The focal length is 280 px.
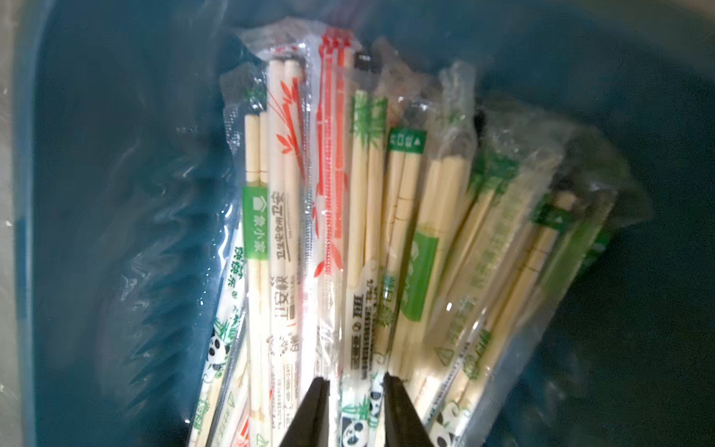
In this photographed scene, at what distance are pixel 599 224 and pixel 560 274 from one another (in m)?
0.018

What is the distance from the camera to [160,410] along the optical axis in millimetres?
132

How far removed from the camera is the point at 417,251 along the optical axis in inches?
3.68

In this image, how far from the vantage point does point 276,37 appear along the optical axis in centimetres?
8.6

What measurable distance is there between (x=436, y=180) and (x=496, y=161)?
1.8 centimetres

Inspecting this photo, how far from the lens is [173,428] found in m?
0.143

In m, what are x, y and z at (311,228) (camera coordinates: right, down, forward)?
(-0.017, 0.002, 0.100)

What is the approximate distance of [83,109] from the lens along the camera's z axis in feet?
0.208

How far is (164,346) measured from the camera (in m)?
0.123

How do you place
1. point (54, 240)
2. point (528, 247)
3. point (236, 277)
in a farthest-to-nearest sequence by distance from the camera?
point (236, 277) > point (528, 247) > point (54, 240)

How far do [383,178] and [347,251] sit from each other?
2.5 cm

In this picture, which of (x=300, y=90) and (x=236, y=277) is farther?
(x=236, y=277)

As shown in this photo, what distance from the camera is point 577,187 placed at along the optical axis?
0.089 meters

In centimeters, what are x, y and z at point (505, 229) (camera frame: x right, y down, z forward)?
(4.6, 0.2, 9.0)

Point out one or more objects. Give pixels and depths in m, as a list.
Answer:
- chopsticks (374, 222): 0.094 m

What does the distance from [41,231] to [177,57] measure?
0.175 ft

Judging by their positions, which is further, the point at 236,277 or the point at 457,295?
the point at 236,277

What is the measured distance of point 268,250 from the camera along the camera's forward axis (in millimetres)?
100
